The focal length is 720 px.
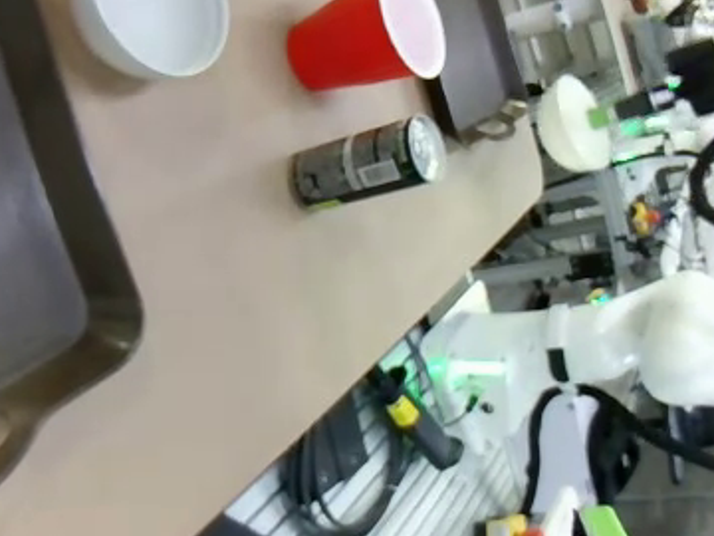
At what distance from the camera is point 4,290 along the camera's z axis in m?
0.34

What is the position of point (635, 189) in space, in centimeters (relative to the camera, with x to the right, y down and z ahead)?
(95.5, -26.7, 233.3)

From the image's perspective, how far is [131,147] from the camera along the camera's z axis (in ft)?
1.41

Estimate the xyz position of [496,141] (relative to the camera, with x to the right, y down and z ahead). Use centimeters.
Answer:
(19.2, -17.2, 96.4)

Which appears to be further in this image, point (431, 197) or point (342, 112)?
point (431, 197)

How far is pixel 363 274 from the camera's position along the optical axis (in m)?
0.64

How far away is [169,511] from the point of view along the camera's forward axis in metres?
0.41

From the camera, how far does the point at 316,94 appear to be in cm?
61.1

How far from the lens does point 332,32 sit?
0.55m

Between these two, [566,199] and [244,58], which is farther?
[566,199]

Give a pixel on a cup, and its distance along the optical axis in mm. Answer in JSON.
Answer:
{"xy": [361, 24], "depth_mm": 525}

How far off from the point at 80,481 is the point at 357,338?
298mm

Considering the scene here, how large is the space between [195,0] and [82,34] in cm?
8.2

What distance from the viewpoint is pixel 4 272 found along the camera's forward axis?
0.34 meters

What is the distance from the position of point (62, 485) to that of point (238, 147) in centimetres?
27.3

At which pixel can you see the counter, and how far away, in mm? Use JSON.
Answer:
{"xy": [254, 276], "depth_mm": 514}

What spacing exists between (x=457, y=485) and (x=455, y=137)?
0.53 m

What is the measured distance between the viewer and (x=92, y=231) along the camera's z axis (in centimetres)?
37.6

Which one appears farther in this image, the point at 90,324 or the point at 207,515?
the point at 207,515
